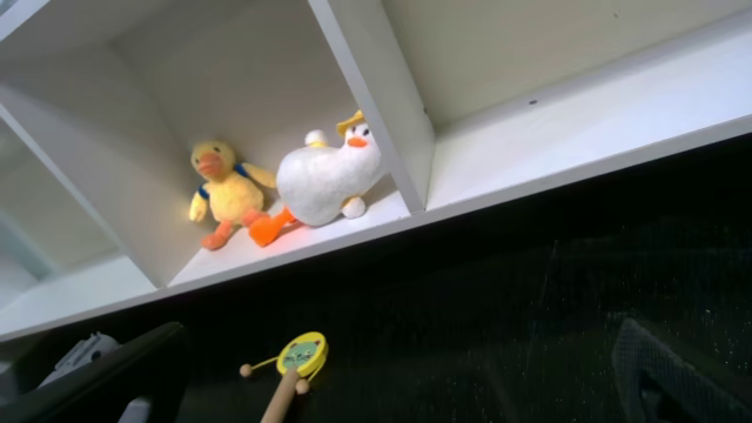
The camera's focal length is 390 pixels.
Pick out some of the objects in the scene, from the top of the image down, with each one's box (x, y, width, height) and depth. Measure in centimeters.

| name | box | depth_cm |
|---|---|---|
| white shelf unit | [0, 0, 752, 341] | 46.2 |
| white plush duck | [250, 110, 131, 136] | 35.0 |
| yellow plush duck | [189, 140, 87, 110] | 46.8 |
| yellow rattle drum | [240, 333, 88, 90] | 35.0 |

